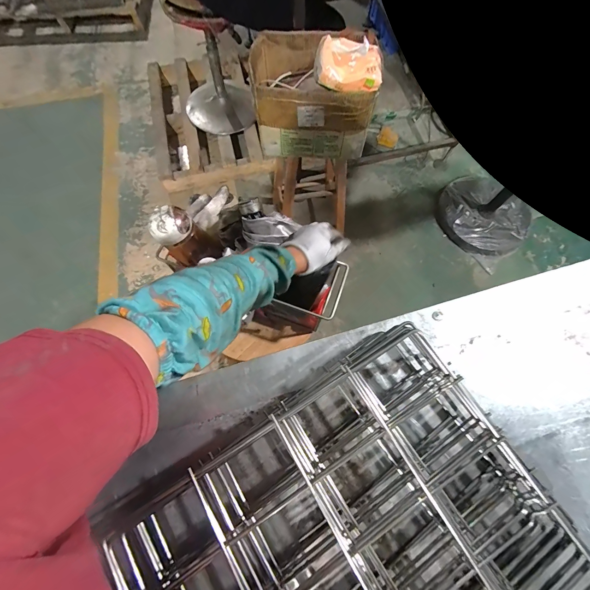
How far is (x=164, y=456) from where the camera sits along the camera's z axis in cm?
29.0

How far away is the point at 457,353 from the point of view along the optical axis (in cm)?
32.6

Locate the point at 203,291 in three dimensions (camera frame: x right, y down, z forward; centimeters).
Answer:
(-9.7, -0.4, 30.8)

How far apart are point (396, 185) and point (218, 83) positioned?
1.01m

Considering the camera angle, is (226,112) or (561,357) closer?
(561,357)

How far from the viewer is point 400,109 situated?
1.61 meters

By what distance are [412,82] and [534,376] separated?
1814 mm

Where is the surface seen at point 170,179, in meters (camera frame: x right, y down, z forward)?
(-0.595, -0.551, 1.395)

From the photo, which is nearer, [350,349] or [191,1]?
[350,349]

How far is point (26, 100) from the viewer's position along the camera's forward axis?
1723 mm

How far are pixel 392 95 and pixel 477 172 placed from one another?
0.62m

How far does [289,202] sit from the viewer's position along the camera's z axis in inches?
42.30

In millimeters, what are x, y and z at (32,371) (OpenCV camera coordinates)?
(-153, 44, 170)

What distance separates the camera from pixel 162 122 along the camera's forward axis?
153.8 centimetres

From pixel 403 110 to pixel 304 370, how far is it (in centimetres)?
179.3

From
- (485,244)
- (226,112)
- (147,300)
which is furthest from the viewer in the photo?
(226,112)

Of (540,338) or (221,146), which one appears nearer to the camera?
(540,338)

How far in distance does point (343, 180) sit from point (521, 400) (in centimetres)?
89.2

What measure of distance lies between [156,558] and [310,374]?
0.672 ft

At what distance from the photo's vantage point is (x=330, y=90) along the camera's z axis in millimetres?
613

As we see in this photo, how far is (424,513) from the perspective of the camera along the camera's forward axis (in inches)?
10.86

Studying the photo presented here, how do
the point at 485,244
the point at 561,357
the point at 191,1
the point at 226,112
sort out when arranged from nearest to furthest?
1. the point at 561,357
2. the point at 191,1
3. the point at 485,244
4. the point at 226,112

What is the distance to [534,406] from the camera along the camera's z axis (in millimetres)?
309
